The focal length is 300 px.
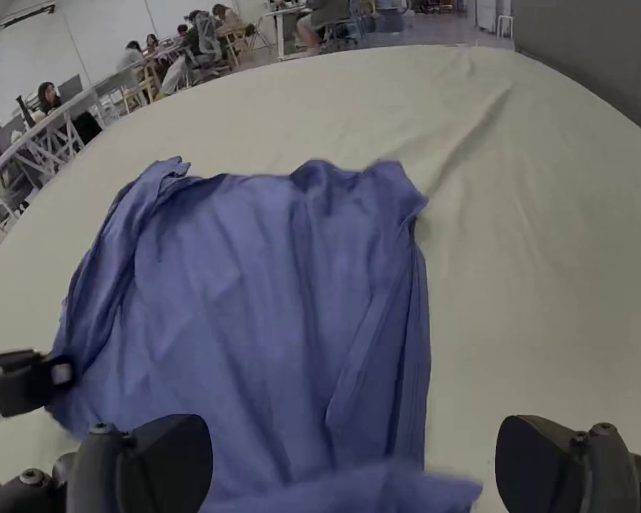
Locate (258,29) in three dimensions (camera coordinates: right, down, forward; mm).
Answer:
(-1367, -4602, 4964)

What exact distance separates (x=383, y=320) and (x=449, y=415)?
8.7cm

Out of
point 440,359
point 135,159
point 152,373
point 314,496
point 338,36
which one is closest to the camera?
point 314,496

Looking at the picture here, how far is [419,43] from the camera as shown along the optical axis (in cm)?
369.2

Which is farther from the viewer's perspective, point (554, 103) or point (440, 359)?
point (554, 103)

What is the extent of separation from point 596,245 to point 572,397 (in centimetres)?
17.6

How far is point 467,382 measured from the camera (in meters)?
0.178

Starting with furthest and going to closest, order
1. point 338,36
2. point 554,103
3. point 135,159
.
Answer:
1. point 338,36
2. point 135,159
3. point 554,103

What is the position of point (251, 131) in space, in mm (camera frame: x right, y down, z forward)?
(-140, -248, 560)

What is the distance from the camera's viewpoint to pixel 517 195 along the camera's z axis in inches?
11.50

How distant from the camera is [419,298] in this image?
22.9 centimetres

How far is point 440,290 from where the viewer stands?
9.16 inches

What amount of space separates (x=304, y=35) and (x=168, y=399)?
423.7cm

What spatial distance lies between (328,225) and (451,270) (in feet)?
0.429

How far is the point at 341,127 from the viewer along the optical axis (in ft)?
1.582

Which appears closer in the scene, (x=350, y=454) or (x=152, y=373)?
(x=350, y=454)

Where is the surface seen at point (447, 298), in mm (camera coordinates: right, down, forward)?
(103, 33, 227)

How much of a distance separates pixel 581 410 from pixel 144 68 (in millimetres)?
5411

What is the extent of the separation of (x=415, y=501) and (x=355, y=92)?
0.706 meters

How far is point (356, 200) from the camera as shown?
32.4 centimetres

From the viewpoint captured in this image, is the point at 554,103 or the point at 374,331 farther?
the point at 554,103

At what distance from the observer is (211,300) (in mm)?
273

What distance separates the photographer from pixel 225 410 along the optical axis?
0.200 metres
